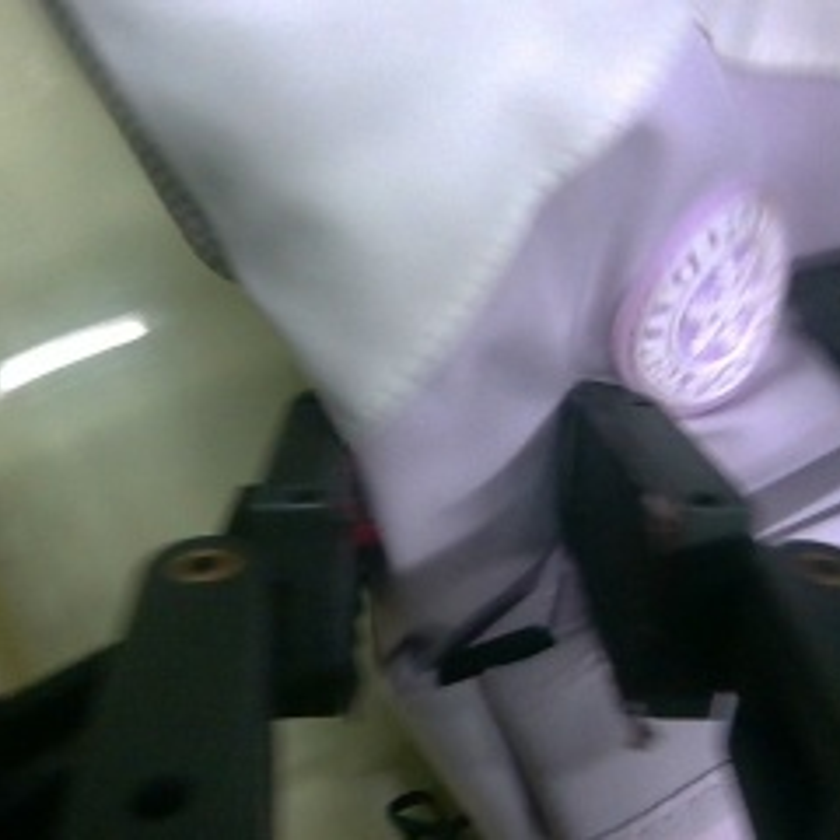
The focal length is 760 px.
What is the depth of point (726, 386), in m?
0.089
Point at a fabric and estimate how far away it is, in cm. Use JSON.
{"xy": [481, 435], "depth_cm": 8.5}
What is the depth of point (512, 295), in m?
0.077
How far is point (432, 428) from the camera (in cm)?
8.2
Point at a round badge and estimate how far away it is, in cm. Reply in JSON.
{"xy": [701, 302], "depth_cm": 8.3}
